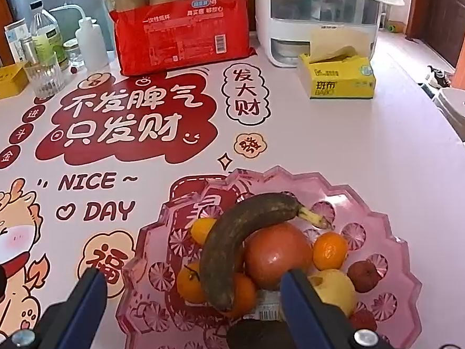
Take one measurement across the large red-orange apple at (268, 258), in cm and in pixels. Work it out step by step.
Actual size ≈ 6.9 cm
Opposite edges: (245, 272), (307, 237)
Size in the image = sqrt((307 - 245)^2 + (272 - 237)^2) = 71 px
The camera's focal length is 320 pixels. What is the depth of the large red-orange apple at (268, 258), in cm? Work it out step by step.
Depth = focal length * actual size / size in the image = 320 * 6.9 / 71 = 31.1 cm
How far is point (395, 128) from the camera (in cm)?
47.4
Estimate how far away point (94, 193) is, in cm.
44.4
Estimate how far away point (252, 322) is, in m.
0.27
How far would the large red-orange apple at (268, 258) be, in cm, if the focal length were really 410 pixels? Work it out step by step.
Depth = focal length * actual size / size in the image = 410 * 6.9 / 71 = 39.8 cm
